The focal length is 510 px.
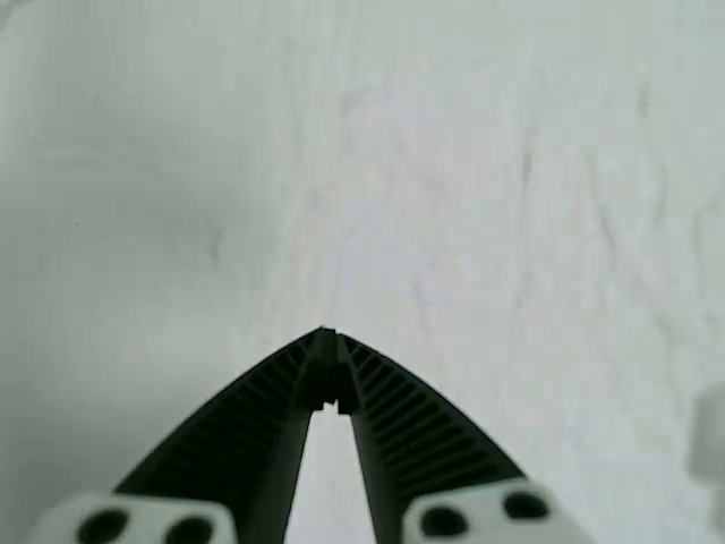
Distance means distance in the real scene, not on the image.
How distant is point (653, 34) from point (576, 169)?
0.171 ft

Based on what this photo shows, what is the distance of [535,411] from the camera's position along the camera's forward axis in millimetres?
184

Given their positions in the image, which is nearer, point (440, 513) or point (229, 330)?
point (440, 513)

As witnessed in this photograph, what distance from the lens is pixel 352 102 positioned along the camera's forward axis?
0.604ft

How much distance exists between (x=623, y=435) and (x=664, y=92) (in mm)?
121

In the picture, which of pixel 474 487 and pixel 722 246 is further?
pixel 722 246

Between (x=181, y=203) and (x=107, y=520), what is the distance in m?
0.14

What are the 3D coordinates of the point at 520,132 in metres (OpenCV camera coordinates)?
(0.056, -0.049, 0.180)

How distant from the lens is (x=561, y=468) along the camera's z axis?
0.18 metres

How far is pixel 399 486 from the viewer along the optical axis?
0.08 m

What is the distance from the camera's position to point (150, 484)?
81 millimetres

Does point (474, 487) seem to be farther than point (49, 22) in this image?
No

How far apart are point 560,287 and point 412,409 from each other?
4.07 inches

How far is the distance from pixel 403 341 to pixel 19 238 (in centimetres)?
15.1

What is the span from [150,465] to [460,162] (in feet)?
0.46

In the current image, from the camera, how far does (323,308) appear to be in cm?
18.9

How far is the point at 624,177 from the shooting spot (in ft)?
0.59

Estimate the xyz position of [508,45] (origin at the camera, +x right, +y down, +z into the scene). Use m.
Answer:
(0.051, -0.079, 0.179)

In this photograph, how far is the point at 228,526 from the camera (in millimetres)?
73

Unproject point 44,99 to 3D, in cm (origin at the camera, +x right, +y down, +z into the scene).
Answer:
(-11.9, -6.5, 19.2)

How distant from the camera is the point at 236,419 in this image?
0.10 m
